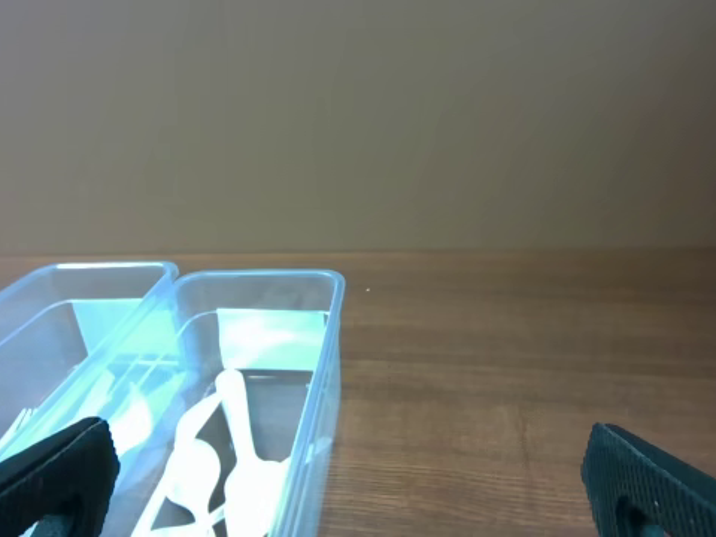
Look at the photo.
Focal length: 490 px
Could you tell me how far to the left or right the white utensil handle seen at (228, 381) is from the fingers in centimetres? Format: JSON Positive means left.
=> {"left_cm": 9.8}
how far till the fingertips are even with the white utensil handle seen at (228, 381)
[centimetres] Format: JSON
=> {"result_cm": 24.3}
